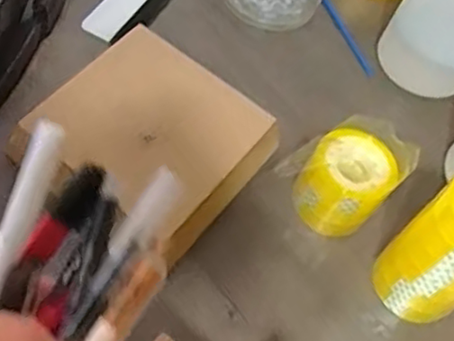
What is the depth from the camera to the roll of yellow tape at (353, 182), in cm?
43.4
